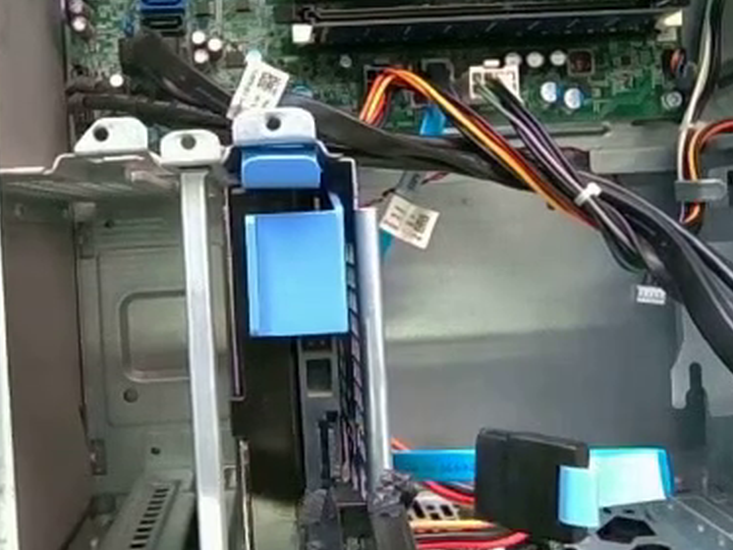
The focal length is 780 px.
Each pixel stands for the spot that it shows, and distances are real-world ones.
* **range pixel (291,272) to pixel (61,232):** 16 cm
* **pixel (527,264) camera range:** 33 cm
* **distance pixel (20,109) to pixel (629,209):** 19 cm
* **farther from viewpoint pixel (629,209) vs pixel (291,272):** Pixel (629,209)
* **distance camera to pixel (657,112):** 32 cm
* **Euclidean pixel (215,317)–pixel (657,112):** 23 cm
* **d_depth(pixel (61,232), pixel (20,109)):** 6 cm
